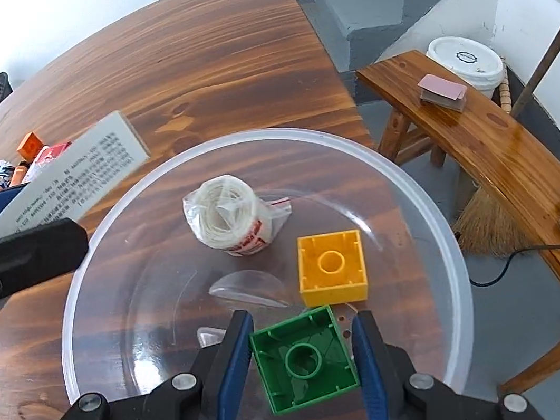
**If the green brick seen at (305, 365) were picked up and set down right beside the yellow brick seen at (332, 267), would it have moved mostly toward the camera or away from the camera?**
away from the camera

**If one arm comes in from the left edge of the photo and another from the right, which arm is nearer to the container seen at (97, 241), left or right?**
left

